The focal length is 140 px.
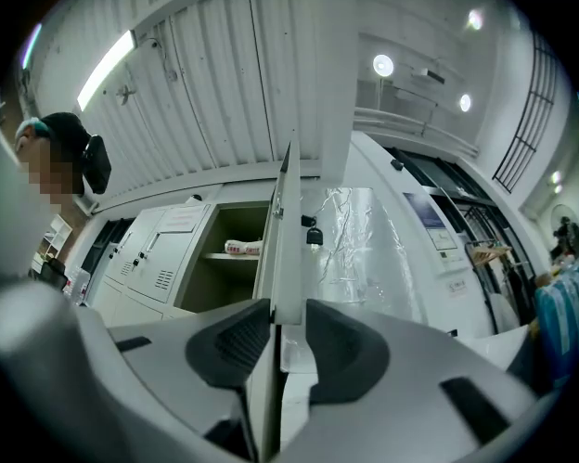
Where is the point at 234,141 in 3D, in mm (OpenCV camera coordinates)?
(-595, -977, 1301)

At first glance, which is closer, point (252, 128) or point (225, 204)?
point (225, 204)

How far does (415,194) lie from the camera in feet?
3.92

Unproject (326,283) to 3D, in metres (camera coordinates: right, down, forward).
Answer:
(0.105, 0.148, 0.379)

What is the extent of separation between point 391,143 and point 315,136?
3.00m

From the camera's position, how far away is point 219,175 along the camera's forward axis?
4.839 ft

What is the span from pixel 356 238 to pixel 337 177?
1.07 m

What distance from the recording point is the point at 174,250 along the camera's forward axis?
1.394ft

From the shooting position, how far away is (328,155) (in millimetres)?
1152

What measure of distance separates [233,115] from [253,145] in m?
0.37

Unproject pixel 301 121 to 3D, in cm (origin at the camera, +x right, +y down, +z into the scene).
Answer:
(11.6, -106.8, 114.4)

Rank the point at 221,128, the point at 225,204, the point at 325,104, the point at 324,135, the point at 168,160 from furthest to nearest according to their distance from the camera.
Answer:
1. the point at 168,160
2. the point at 221,128
3. the point at 324,135
4. the point at 325,104
5. the point at 225,204

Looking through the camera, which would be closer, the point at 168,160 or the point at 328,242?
the point at 328,242

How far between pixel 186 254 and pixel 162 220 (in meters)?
0.32

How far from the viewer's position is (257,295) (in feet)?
1.05

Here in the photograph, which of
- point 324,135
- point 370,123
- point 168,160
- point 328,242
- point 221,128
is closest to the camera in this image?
point 328,242

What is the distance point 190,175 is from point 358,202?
2.00 meters

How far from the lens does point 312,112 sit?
1074 mm

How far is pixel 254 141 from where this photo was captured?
51.66 inches

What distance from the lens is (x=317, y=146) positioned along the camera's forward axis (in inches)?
52.73

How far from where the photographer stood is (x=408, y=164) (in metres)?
2.33

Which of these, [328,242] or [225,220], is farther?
[225,220]

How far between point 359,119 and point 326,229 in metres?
3.63
